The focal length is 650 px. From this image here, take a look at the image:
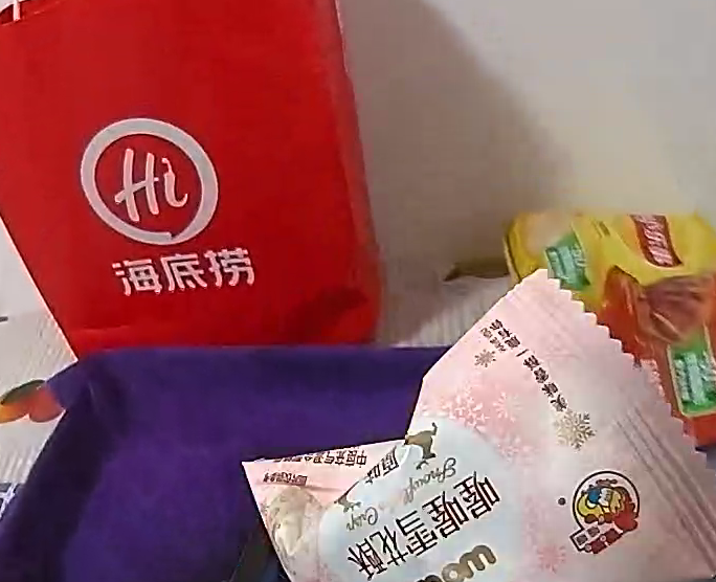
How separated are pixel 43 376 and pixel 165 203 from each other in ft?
0.728

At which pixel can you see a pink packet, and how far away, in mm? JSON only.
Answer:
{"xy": [494, 528], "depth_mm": 79}

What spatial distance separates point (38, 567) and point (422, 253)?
36.7 cm

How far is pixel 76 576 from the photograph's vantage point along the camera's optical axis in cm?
31.3

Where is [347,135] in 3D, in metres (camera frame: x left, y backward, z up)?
(0.007, -0.382, 0.094)

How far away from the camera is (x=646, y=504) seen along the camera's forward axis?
0.072 m

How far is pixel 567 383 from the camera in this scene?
8.1 cm

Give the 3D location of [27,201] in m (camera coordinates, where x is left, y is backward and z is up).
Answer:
(0.209, -0.368, 0.061)

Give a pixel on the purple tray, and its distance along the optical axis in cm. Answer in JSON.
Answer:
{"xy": [170, 486], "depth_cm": 36.4}

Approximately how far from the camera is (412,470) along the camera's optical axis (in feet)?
0.286

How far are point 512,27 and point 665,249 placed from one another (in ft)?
0.620

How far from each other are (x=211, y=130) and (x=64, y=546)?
25.3cm

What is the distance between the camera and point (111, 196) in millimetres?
365

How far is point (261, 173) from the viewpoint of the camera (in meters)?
0.353

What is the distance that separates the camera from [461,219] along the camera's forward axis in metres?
0.505

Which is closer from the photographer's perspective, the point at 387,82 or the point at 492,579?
the point at 492,579

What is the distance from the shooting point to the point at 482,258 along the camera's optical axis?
1.706ft

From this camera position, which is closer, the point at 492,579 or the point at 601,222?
the point at 492,579

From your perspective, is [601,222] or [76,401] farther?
[601,222]
